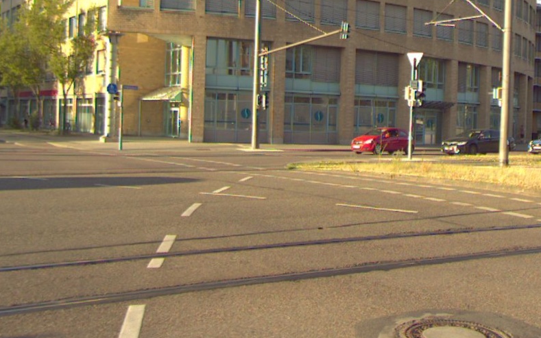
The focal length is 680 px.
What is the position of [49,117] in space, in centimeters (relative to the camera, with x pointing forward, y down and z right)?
(6008, -433, -1887)

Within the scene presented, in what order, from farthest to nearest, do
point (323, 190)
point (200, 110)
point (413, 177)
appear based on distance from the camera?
point (200, 110), point (413, 177), point (323, 190)

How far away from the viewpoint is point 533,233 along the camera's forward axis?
886 cm

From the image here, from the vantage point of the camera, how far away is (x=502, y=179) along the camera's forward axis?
15073 millimetres

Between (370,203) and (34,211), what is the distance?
5.16 meters

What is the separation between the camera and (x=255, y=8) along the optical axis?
41.2 metres

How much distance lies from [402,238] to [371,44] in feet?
141

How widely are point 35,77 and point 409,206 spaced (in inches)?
2167

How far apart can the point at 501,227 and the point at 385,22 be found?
4246cm

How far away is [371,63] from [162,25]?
618 inches

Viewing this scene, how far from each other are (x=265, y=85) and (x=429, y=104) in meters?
15.0

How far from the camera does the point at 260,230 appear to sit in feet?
29.4

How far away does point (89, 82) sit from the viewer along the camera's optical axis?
194 feet

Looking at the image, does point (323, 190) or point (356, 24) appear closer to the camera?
point (323, 190)

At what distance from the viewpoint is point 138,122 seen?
55347mm

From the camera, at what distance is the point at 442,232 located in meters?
8.78

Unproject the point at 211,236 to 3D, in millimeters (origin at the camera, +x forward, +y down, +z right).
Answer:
(8355, 779, -697)

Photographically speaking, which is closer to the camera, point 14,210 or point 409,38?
point 14,210

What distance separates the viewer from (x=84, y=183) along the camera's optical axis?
14.0 metres

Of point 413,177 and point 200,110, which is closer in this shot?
point 413,177

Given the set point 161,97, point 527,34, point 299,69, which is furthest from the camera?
point 527,34

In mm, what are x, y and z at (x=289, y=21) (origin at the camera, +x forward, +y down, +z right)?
(46346, -9829, 1331)

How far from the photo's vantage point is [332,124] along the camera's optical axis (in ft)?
161
